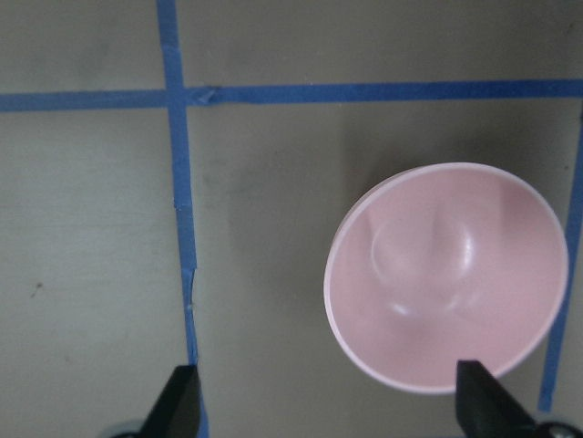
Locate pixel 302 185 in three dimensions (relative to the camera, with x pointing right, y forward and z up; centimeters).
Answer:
(0.6, 24.6, 2.0)

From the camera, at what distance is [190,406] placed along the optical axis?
0.437 ft

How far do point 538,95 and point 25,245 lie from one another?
308mm

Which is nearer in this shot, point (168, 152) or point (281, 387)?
point (168, 152)

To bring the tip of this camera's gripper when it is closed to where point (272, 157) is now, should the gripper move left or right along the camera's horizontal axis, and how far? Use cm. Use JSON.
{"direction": "left", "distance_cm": 2.4}

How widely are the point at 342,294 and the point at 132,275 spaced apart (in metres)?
0.127

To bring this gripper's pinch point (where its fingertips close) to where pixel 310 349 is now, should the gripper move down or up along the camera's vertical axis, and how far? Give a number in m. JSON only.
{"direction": "down", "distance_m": 0.026}

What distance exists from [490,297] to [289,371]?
133mm

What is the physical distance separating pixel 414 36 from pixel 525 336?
0.171 m

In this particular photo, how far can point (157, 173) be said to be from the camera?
242mm

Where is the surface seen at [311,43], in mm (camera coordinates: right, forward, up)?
(10, 227, 95)

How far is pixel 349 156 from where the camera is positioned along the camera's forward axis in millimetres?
243

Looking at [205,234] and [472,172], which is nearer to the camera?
[472,172]

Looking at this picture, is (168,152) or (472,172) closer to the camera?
(472,172)

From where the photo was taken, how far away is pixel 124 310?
0.262 metres

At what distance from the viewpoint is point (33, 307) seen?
0.259 m

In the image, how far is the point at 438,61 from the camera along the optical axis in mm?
231

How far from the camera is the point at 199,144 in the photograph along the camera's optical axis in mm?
238

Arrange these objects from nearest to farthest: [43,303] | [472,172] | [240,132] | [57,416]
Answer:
1. [472,172]
2. [240,132]
3. [43,303]
4. [57,416]

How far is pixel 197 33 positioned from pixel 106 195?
0.342ft

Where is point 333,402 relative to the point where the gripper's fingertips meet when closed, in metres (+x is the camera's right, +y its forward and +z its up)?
(0.015, 0.123, -0.065)

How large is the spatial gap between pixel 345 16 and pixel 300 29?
0.025 meters

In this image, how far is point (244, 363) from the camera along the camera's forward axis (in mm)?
274

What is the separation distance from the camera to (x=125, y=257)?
0.832 ft

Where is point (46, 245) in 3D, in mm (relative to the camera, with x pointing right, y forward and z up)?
(-146, 250, -15)

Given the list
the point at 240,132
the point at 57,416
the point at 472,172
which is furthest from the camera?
the point at 57,416

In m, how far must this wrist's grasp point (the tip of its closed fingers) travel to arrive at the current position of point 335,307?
0.063
